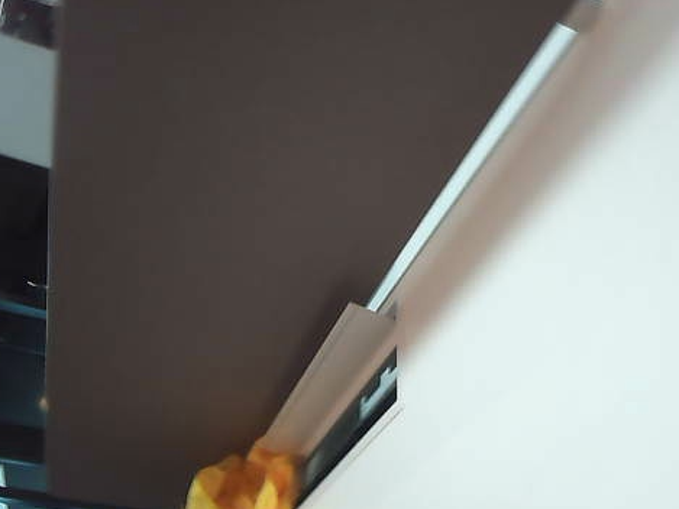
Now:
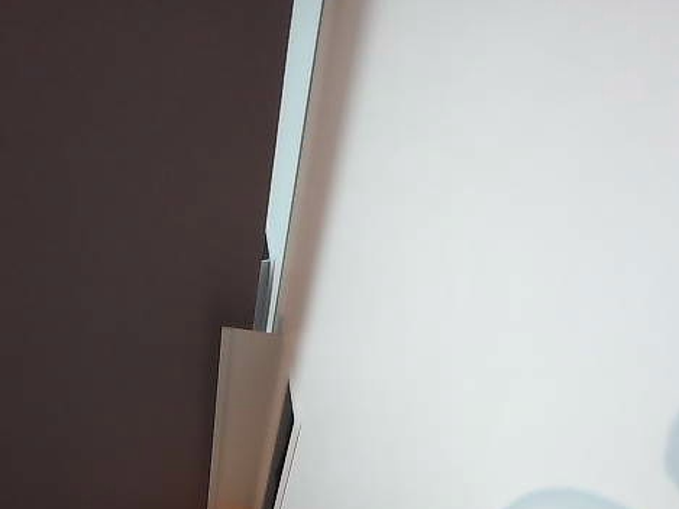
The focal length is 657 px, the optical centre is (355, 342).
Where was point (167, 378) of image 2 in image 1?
[278, 323]
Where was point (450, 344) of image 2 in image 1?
[629, 424]
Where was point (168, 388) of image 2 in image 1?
[275, 331]
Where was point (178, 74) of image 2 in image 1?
[404, 100]
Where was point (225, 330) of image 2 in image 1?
[351, 304]
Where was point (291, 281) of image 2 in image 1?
[421, 281]
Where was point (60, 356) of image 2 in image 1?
[201, 285]
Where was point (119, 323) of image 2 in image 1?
[261, 272]
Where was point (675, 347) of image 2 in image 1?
out of view
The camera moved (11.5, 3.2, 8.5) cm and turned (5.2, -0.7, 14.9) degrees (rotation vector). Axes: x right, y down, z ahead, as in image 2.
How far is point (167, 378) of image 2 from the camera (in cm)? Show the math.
Match in image 1: (278, 323)
Lens distortion: small
Without the rotation = (278, 323) rotated by (-5.2, 0.7, -14.9) degrees = (291, 401)
Parallax in x = 291 - 167 = 124 px
Pixels from centre = 291 - 355 = -64 px
Depth = (focal length · move right - pixels from centre · move ahead) / parallax = (657 · 11.5 - (-64) · 8.5) / 124 = (7555.5 - (-544)) / 124 = 8099.5 / 124 = 65.3 cm
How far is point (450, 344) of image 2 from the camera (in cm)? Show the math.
Match in image 1: (629, 424)
Lens distortion: small
Without the rotation = (629, 424) rotated by (-5.2, 0.7, -14.9) degrees = (661, 409)
Parallax in x = 661 - 450 = 211 px
Pixels from centre = 661 - 355 = 306 px
Depth = (focal length · move right - pixels from centre · move ahead) / parallax = (657 · 11.5 - 306 · 8.5) / 211 = (7555.5 - 2601) / 211 = 4954.5 / 211 = 23.5 cm
